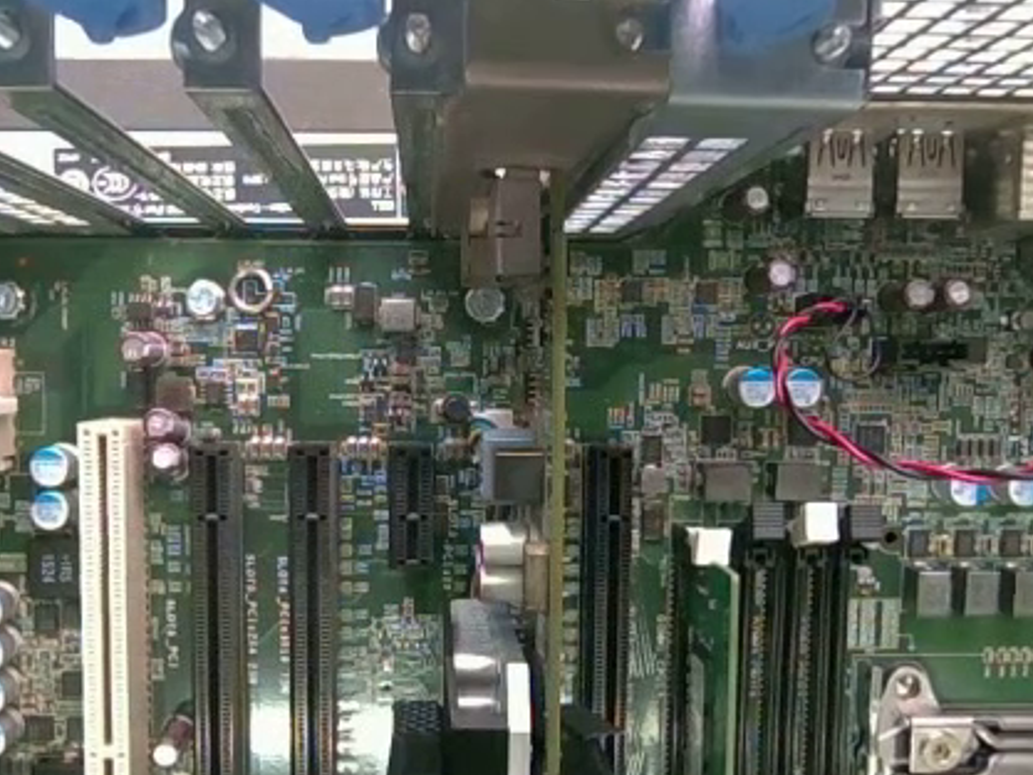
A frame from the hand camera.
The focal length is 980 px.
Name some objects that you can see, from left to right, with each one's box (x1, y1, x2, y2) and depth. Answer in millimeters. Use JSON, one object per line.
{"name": "blue and silver capacitor", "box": [27, 443, 79, 490], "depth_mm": 198}
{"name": "blue and silver capacitor", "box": [30, 490, 74, 532], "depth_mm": 199}
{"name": "black RAM slot", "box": [386, 443, 436, 567], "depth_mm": 204}
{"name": "black PCIe slot", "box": [580, 446, 634, 775], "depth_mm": 205}
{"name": "blue and silver capacitor", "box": [721, 366, 775, 411], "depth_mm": 200}

